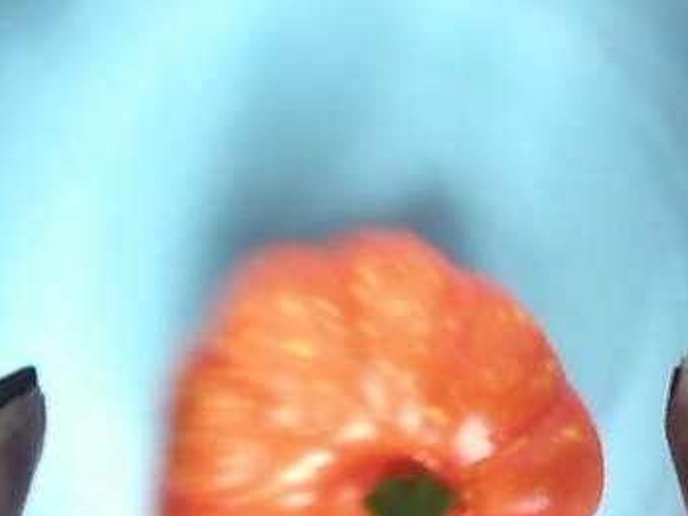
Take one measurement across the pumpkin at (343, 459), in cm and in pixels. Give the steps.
Physical size: about 7.0 cm
Opposite edges: (166, 453), (603, 469)
Size in the image = sqrt((603 - 166)^2 + (469 - 453)^2) = 437 px
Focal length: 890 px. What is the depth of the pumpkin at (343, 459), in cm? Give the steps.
Depth = focal length * physical size / size in the image = 890 * 7.0 / 437 = 14.3 cm
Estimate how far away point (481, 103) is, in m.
0.195
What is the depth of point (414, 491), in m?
0.133
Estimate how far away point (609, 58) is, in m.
0.189
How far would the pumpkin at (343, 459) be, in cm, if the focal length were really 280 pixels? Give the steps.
Depth = focal length * physical size / size in the image = 280 * 7.0 / 437 = 4.5 cm
